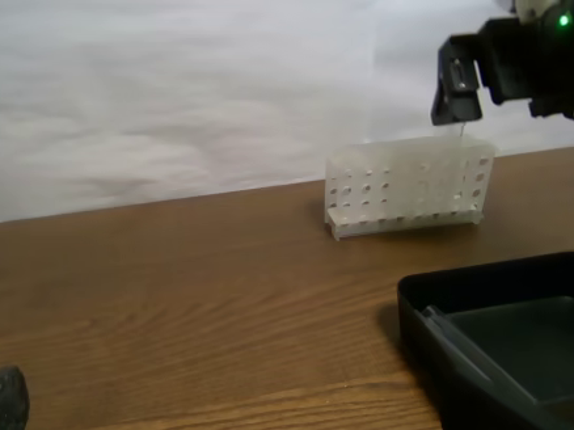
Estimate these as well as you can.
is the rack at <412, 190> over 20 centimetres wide No.
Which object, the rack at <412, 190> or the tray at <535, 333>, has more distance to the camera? The rack.
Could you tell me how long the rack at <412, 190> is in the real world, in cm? ~18.6 centimetres.
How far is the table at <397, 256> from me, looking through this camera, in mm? ~458 millimetres.
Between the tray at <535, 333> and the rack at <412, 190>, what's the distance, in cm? ~19.1 centimetres.
